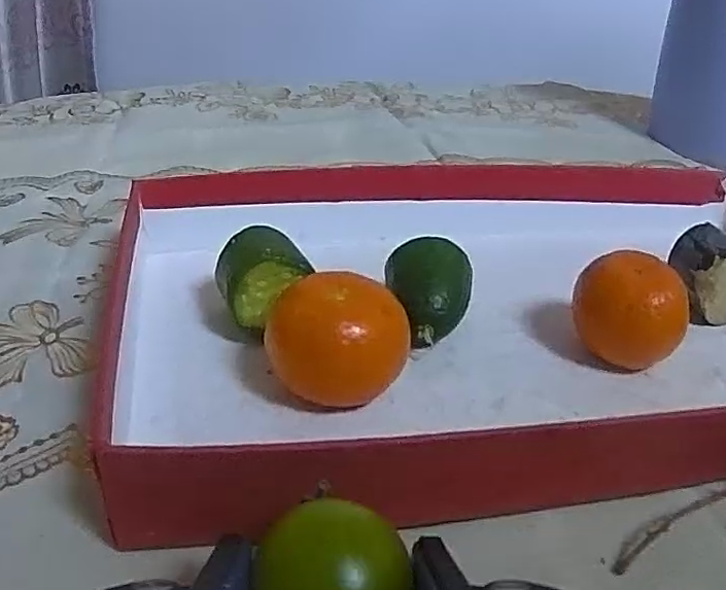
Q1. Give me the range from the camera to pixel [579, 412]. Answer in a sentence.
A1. I'd estimate 243 millimeters.

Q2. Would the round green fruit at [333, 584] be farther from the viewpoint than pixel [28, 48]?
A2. no

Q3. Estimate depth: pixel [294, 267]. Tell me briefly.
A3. About 262 millimeters.

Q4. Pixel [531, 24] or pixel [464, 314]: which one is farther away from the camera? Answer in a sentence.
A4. The farther one is pixel [531, 24].

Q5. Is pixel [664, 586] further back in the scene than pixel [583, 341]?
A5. no

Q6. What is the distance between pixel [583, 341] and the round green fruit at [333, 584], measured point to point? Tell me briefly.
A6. About 164 millimeters, straight-line.

